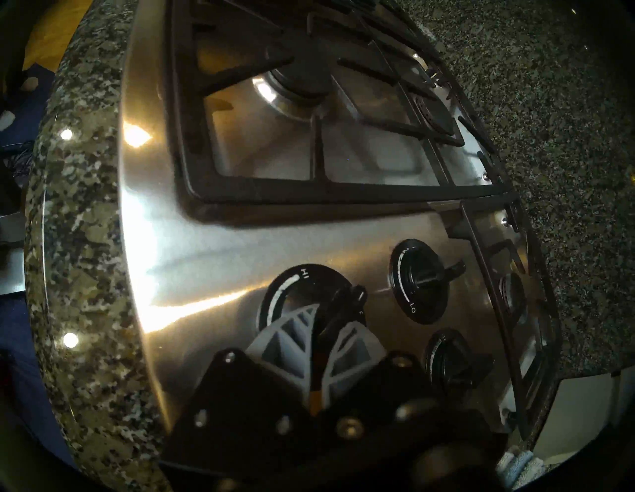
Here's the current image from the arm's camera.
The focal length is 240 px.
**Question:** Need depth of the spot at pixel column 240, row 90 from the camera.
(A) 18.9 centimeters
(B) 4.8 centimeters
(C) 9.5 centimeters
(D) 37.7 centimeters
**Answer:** A

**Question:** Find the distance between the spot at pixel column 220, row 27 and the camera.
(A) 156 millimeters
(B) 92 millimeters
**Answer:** A

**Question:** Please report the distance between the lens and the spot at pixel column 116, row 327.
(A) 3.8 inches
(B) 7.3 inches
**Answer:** A

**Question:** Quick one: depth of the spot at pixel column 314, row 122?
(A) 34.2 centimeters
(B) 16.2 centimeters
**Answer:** B

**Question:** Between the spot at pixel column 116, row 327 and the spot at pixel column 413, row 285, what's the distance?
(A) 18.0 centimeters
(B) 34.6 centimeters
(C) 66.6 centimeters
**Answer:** A

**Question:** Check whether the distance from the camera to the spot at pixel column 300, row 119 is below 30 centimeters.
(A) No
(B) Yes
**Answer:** B

